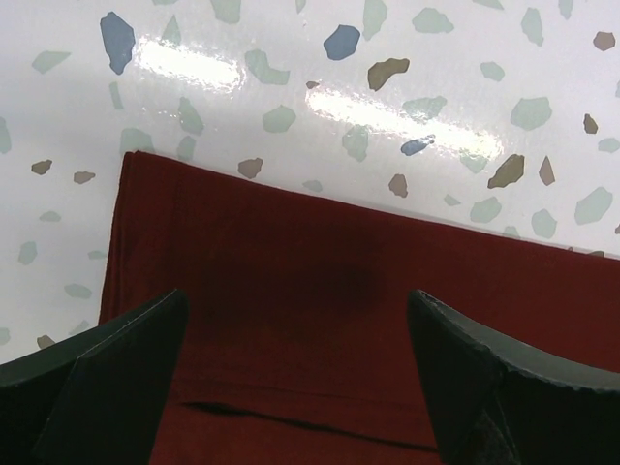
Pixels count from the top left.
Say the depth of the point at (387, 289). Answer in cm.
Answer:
18.0 centimeters, roughly.
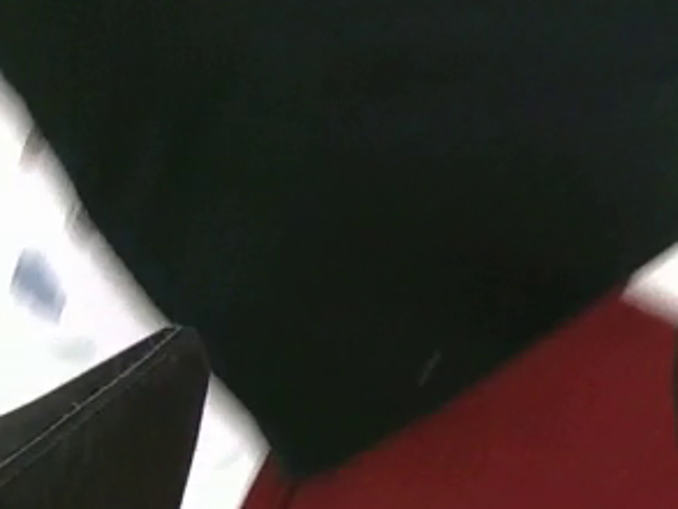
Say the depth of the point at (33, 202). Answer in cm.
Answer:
22.4 centimeters, roughly.
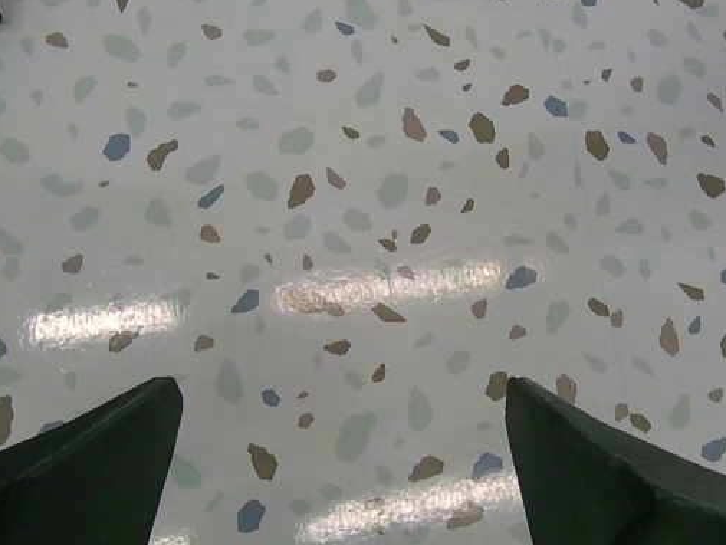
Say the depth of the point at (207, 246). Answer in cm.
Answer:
28.6 centimeters, roughly.
